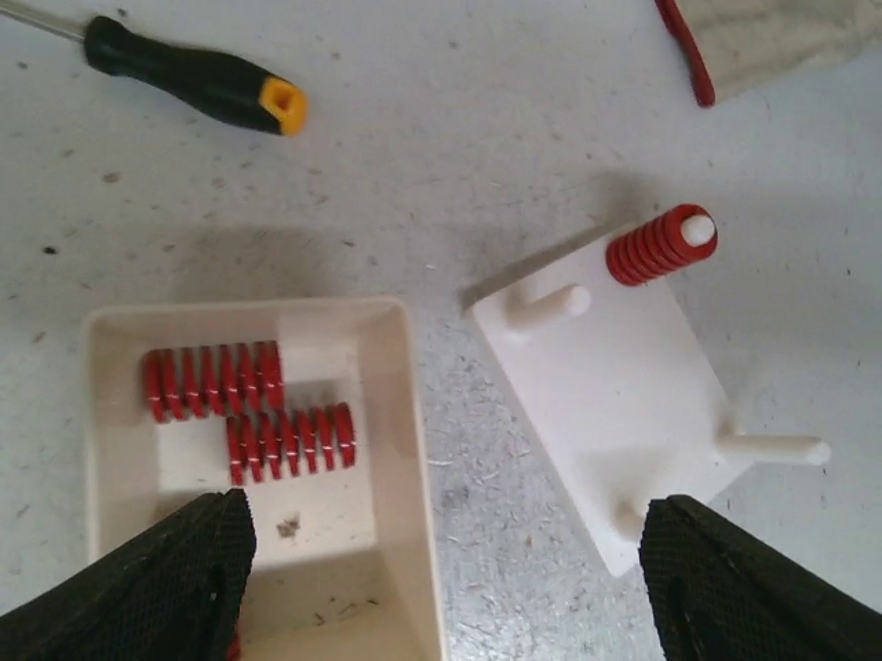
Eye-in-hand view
<question>The black-and-yellow screwdriver: how do the jaws need to move on all three axes to get there? No need to be exact. Tell me briefly.</question>
<answer>118mm left, 71mm up and 193mm forward in the gripper frame.</answer>
<question>how much do we shift the wrist sideways to center the fingers on the white peg plate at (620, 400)
No need to be exact. Tell me briefly.</question>
<answer>91mm right, roughly.</answer>
<question>whats the distance gripper tips -> the white box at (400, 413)
No need to be exact. Answer in a sentence.</question>
<answer>The fingertips are 118mm from the white box.</answer>
<question>does the gripper need to shift right to line up with the large red spring</question>
<answer>yes</answer>
<question>Determine the axial distance between the fingertips and the large red spring. No need to be exact. Answer in a sentence.</question>
<answer>That'd be 188mm.</answer>
